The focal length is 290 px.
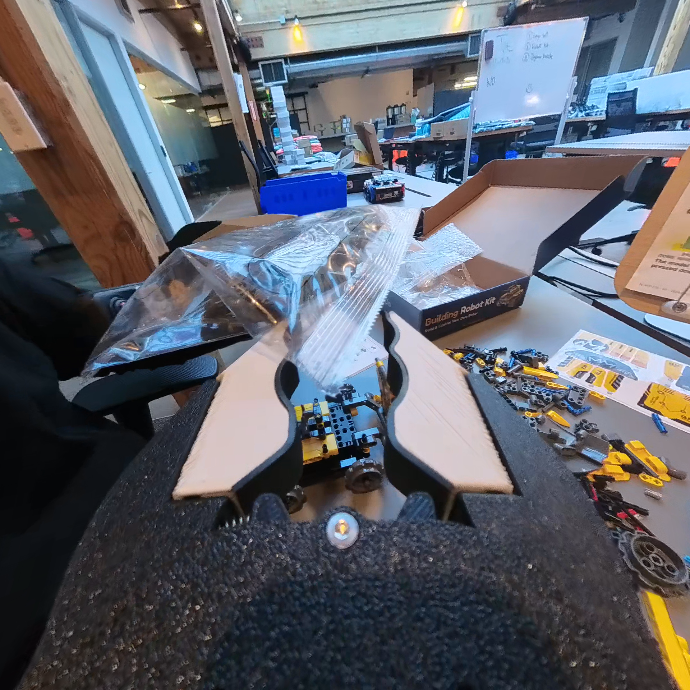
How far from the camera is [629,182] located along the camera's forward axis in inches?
18.56

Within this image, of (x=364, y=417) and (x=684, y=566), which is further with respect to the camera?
(x=364, y=417)

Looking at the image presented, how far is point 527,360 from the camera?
397 millimetres

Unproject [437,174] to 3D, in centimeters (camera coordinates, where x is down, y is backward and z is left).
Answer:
(-221.6, -375.4, -120.0)

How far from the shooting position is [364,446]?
29.4 centimetres

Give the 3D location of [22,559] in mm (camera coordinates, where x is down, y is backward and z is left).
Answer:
(165, -223, 249)

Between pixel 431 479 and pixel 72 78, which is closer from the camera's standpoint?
pixel 431 479

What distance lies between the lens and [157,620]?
0.136 ft

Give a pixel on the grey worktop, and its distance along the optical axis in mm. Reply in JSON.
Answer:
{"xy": [541, 325], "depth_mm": 474}

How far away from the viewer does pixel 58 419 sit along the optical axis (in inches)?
11.63

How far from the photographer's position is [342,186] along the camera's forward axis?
36.94 inches

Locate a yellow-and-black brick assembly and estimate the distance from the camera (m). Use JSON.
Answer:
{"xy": [332, 429], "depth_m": 0.315}

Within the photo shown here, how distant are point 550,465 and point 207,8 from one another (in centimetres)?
592.0

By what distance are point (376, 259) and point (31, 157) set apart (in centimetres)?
106.6

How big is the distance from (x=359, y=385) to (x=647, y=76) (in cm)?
724.8

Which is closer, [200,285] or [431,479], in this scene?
[431,479]

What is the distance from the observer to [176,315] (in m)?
0.131

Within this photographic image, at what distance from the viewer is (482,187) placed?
72.0 centimetres

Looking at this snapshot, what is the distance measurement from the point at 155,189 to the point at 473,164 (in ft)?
13.461
